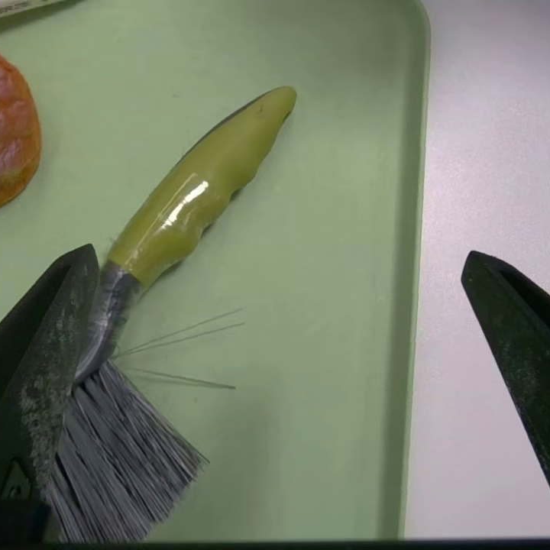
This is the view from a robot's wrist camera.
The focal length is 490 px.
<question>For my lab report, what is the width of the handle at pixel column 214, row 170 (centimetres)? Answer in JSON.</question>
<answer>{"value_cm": 2.6}</answer>
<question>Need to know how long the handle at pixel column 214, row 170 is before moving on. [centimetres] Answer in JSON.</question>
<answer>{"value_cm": 10.8}</answer>
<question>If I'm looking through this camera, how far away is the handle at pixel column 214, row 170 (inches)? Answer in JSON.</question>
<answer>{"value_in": 8.2}</answer>
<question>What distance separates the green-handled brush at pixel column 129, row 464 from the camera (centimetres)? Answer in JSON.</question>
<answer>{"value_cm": 18.2}</answer>
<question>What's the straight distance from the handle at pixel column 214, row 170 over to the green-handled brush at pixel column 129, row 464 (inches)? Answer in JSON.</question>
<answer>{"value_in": 4.8}</answer>
